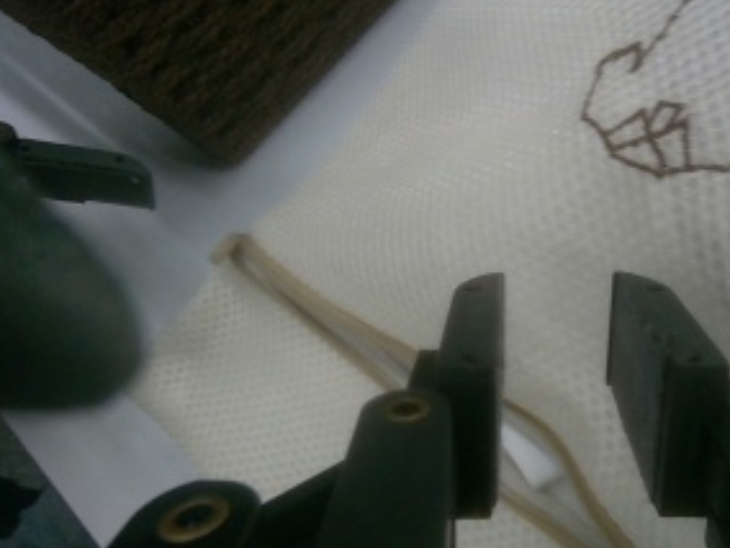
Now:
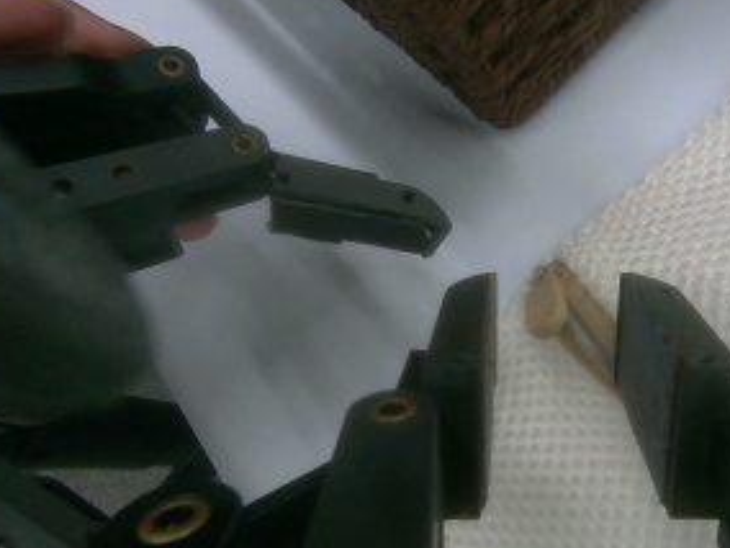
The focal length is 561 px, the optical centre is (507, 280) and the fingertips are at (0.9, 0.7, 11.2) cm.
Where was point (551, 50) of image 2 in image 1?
[244, 112]
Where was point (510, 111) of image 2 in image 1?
[225, 151]
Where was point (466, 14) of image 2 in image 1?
[169, 86]
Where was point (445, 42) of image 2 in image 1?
[156, 105]
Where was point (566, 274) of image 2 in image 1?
[256, 247]
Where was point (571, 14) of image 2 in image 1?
[250, 88]
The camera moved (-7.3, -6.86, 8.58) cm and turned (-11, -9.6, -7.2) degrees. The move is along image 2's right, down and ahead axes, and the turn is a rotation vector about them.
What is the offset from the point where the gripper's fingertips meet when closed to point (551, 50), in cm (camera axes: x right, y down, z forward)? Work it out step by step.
In image 1: (244, 112)
Lens distortion: small
Corrected for the turn = (244, 112) rotated by (11, 9.6, 7.2) degrees = (364, -27)
Parallax in x = 364 − 551 = -187 px
Pixels from centre = 364 − 507 = -143 px
Depth = (focal length × move right − pixels from centre × move ahead) / parallax = (561 × (-7.3) − (-143) × 8.58) / (-187) = (-4095.3 − (-1226.94)) / (-187) = -2868.36 / (-187) = 15.3 cm
Right of the camera = (x − centre x) × depth / focal length = (551 − 507) × 15.3 / 561 = 1.2 cm
Down from the camera = (y − centre y) × depth / focal length = (50 − 280) × 15.3 / 561 = -6.3 cm
From the fingertips = (right, down, depth) − fingertips = (1.2, -6.3, 15.3) − (0.9, 0.7, 11.2) = (0.3, -7.0, 4.1) cm
Between the fingers? no
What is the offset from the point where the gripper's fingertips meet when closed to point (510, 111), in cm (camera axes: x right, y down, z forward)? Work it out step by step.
In image 1: (225, 151)
Lens distortion: small
Corrected for the turn = (225, 151) rotated by (11, 9.6, 7.2) degrees = (344, 14)
Parallax in x = 344 − 510 = -166 px
Pixels from centre = 344 − 507 = -163 px
Depth = (focal length × move right − pixels from centre × move ahead) / parallax = (561 × (-7.3) − (-163) × 8.58) / (-166) = (-4095.3 − (-1398.54)) / (-166) = -2696.76 / (-166) = 16.2 cm
Right of the camera = (x − centre x) × depth / focal length = (510 − 507) × 16.2 / 561 = 0.1 cm
Down from the camera = (y − centre y) × depth / focal length = (111 − 280) × 16.2 / 561 = -4.9 cm
From the fingertips = (right, down, depth) − fingertips = (0.1, -4.9, 16.2) − (0.9, 0.7, 11.2) = (-0.8, -5.6, 5.0) cm
Between the fingers? no
